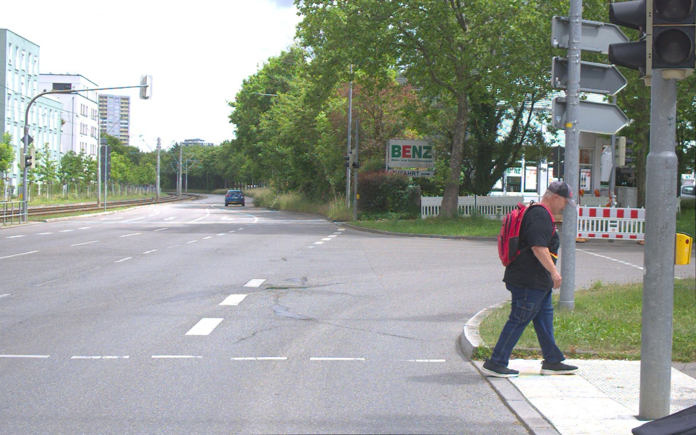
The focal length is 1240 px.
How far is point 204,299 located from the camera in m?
16.3

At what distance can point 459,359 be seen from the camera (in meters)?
11.4

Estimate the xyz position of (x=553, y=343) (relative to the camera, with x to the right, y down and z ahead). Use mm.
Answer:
(1655, 1035, 9896)

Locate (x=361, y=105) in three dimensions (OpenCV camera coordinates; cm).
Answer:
(75, -497, 5760)

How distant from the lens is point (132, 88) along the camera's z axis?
52.7 metres

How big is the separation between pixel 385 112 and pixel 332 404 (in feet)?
170

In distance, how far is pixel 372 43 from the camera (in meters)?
42.5

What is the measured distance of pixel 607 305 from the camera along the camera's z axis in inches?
616

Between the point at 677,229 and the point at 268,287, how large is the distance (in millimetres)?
22171

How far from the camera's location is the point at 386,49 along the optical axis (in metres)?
47.4

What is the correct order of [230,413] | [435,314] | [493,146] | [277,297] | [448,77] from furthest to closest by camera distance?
[493,146] → [448,77] → [277,297] → [435,314] → [230,413]

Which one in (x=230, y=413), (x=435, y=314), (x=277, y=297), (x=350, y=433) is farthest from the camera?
(x=277, y=297)

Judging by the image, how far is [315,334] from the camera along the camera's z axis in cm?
1301

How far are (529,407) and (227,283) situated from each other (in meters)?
10.7

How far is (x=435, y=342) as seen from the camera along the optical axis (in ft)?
41.5

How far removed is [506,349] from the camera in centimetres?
986

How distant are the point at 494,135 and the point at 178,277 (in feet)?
111

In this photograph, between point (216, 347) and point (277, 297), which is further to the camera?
point (277, 297)

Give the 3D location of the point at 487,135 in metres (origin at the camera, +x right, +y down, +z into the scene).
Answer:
(6.09, -3.31, 53.53)

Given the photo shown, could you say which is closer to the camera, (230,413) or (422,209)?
(230,413)

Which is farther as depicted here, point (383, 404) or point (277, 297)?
point (277, 297)

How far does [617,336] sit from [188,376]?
4.34 m

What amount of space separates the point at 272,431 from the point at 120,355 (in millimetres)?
3712
